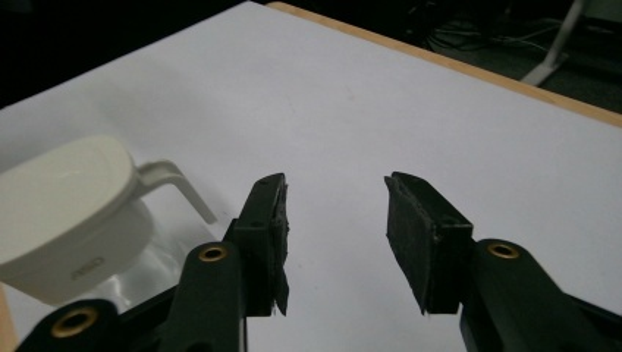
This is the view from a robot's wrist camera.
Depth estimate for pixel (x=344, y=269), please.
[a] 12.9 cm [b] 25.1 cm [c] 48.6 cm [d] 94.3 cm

[b]

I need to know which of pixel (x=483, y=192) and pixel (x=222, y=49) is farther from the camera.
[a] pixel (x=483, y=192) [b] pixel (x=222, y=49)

[b]

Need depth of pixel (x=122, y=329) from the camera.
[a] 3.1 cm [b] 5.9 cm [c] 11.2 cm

[b]

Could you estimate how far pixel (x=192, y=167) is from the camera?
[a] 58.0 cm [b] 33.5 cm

[b]

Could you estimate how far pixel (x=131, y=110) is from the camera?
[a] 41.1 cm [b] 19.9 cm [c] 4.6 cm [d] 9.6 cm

[a]

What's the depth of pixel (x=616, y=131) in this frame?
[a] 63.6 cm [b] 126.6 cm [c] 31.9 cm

[c]

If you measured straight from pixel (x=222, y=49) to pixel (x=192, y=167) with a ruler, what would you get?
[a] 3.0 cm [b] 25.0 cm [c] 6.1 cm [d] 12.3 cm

[b]

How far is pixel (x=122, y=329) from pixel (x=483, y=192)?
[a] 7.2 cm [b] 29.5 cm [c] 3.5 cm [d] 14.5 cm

[b]

